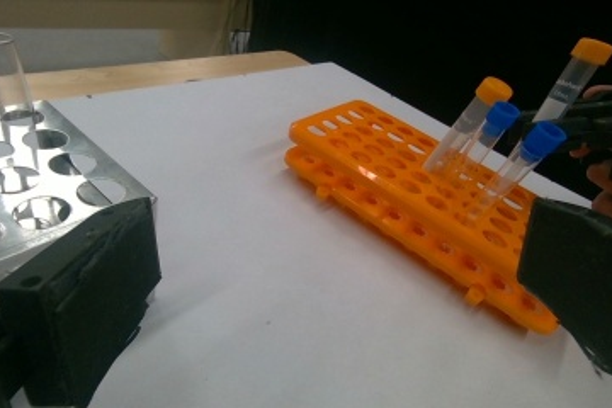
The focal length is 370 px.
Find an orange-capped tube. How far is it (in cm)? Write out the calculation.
Pixel: (493, 90)
Edge pixels: (424, 168), (502, 82)
Size in the image = sqrt((502 - 424)**2 + (168 - 82)**2) = 116 px
Real size ~ 8.3 cm
Distance = focal length * real size / size in the image = 370 * 8.3 / 116 = 26.5 cm
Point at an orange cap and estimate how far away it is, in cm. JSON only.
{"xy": [592, 51], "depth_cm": 23.3}
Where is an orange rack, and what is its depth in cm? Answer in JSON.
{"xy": [357, 155], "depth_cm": 30.0}
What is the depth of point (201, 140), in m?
0.344
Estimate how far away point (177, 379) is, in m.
0.179
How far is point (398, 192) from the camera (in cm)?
27.0
